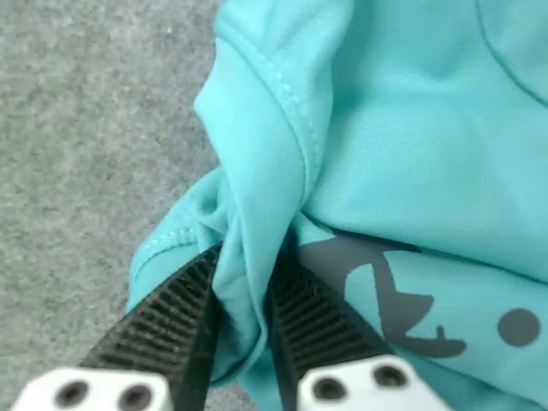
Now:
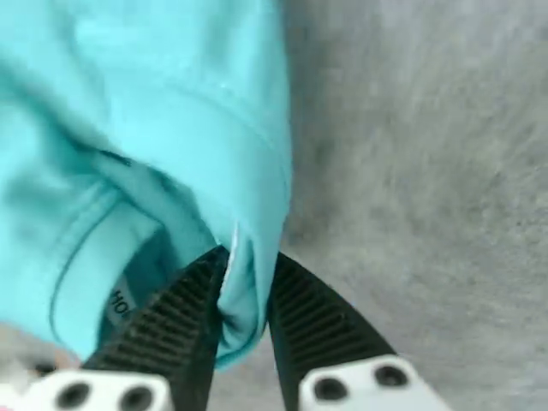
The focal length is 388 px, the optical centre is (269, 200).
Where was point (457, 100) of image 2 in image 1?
out of view
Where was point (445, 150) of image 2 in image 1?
out of view
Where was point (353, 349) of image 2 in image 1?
on the gripper
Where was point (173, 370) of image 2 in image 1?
on the gripper
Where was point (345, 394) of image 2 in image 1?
on the gripper
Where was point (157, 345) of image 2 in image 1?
on the gripper
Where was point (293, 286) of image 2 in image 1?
on the gripper
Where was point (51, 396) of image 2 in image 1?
on the gripper
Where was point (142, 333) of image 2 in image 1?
on the gripper
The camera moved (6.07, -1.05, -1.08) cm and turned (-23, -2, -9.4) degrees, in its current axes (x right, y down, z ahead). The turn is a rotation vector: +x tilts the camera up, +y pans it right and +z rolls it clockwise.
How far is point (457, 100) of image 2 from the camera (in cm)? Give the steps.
In image 1: out of view, so can't triangulate
Depth by eye ≈ 12.3 cm
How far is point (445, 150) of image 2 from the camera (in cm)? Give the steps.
In image 1: out of view, so can't triangulate
Depth by eye ≈ 13.1 cm
